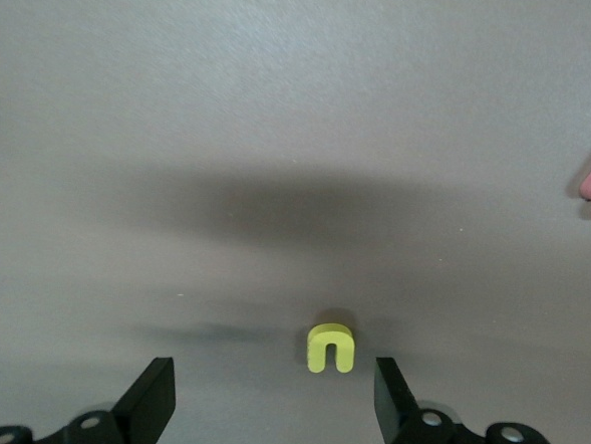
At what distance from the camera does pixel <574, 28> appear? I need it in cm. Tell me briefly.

16.3 centimetres or so.

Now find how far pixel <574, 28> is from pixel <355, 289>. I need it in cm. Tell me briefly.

14.9 centimetres

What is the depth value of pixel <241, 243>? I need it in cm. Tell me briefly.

I'd say 18.4 centimetres.

